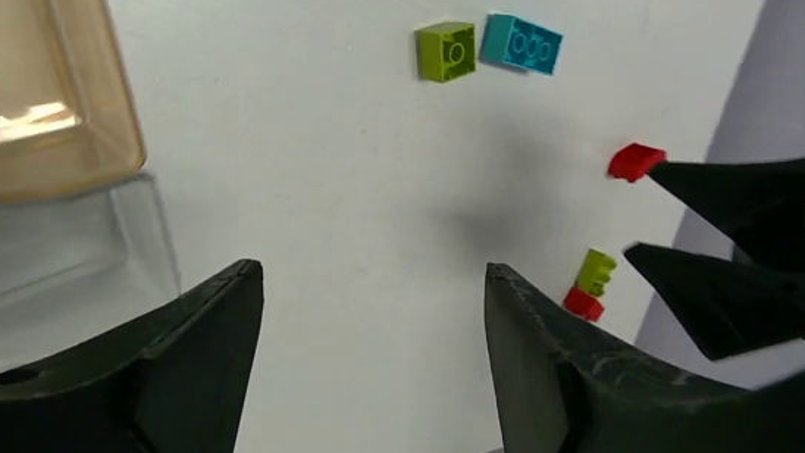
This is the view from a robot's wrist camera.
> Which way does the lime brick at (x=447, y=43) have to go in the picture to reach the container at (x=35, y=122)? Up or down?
Down
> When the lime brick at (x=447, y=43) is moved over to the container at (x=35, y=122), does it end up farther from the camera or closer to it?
Closer
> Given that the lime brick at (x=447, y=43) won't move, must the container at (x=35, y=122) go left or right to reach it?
Right
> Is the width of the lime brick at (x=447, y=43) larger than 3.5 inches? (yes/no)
No
